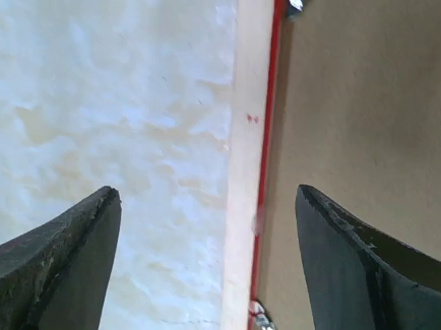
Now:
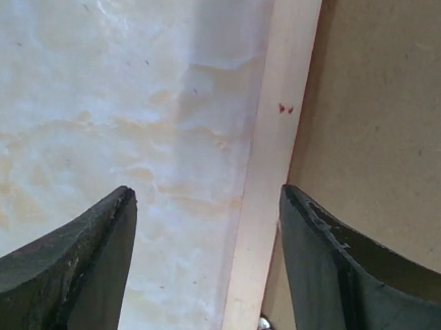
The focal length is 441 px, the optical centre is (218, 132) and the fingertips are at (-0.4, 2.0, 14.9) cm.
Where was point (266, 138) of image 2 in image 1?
[241, 143]
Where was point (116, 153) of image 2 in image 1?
[147, 152]
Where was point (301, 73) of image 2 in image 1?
[260, 88]
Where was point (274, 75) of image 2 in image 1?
[241, 90]
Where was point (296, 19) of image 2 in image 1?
[251, 44]
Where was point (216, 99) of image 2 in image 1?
[215, 108]
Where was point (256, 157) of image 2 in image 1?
[241, 160]
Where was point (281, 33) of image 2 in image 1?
[242, 54]
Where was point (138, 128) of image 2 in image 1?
[161, 131]
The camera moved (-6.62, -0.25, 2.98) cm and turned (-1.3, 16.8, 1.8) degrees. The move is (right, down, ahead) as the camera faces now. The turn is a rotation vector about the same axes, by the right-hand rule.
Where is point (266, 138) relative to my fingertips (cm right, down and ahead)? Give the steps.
In image 1: (241, 143)
Lens distortion: small
With the camera's turn undone = (241, 143) rotated by (1.3, -16.8, -1.8) degrees = (110, 134)
Parallax in x = 110 − 266 = -156 px
Pixels from centre = 110 − 218 = -108 px
Depth = (focal length × move right − pixels from centre × move ahead) / parallax = (441 × (-6.62) − (-108) × 2.98) / (-156) = (-2919.42 − (-321.84)) / (-156) = -2597.58 / (-156) = 16.7 cm
Right of the camera = (x − centre x) × depth / focal length = (266 − 218) × 16.7 / 441 = 1.8 cm
Down from the camera = (y − centre y) × depth / focal length = (138 − 132) × 16.7 / 441 = 0.2 cm
Offset = (right, down, depth) − fingertips = (1.8, 0.2, 16.7) − (-0.4, 2.0, 14.9) = (2.2, -1.8, 1.8) cm
Would closing now pinch that exact spot? no
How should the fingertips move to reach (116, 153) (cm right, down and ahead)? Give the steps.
In image 1: (147, 152)
Lens distortion: small
With the camera's turn undone = (147, 152) rotated by (1.3, -16.8, -1.8) degrees = (4, 148)
Parallax in x = 4 − 116 = -112 px
Pixels from centre = 4 − 218 = -214 px
Depth = (focal length × move right − pixels from centre × move ahead) / parallax = (441 × (-6.62) − (-214) × 2.98) / (-112) = (-2919.42 − (-637.72)) / (-112) = -2281.7 / (-112) = 20.4 cm
Right of the camera = (x − centre x) × depth / focal length = (116 − 218) × 20.4 / 441 = -4.7 cm
Down from the camera = (y − centre y) × depth / focal length = (153 − 132) × 20.4 / 441 = 1.0 cm
Offset = (right, down, depth) − fingertips = (-4.7, 1.0, 20.4) − (-0.4, 2.0, 14.9) = (-4.3, -1.0, 5.5) cm
Would closing now pinch that exact spot? no
